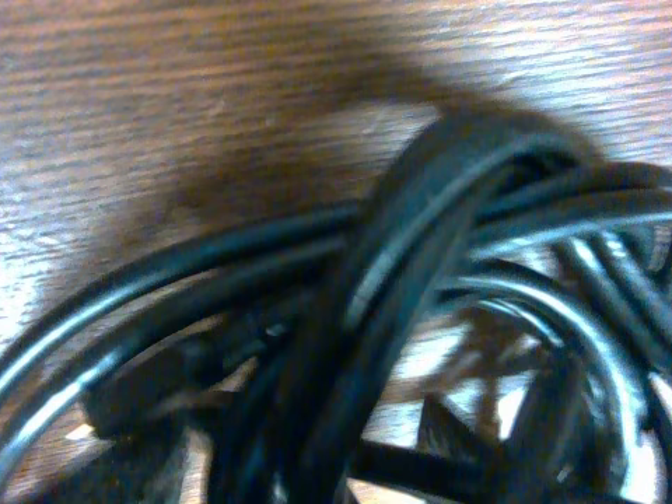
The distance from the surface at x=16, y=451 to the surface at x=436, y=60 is 10 centimetres.
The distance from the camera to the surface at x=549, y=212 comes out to 8 centimetres.
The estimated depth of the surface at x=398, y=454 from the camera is 8 centimetres.
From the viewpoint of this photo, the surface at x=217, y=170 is 8 centimetres away.
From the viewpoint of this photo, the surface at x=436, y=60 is 8 centimetres away.
